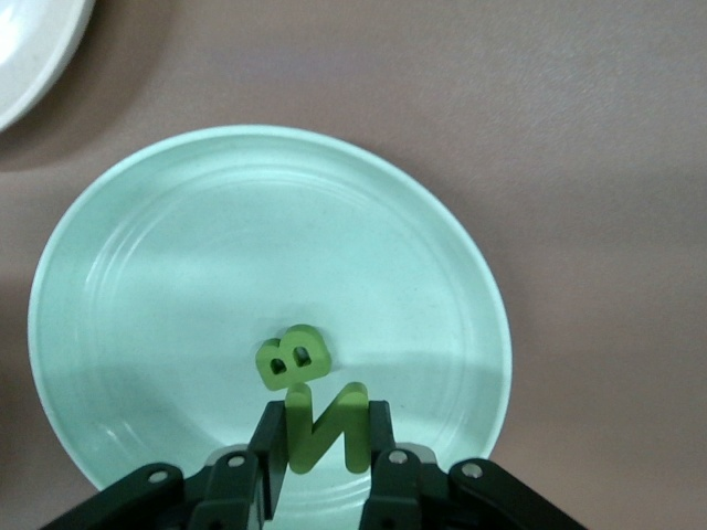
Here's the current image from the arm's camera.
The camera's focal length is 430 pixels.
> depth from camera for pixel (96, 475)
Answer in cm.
19.3
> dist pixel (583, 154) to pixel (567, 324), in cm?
7.4
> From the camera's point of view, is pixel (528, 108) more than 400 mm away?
nope
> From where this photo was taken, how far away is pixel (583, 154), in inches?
6.8
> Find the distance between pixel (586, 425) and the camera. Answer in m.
0.204
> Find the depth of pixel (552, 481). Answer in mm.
213
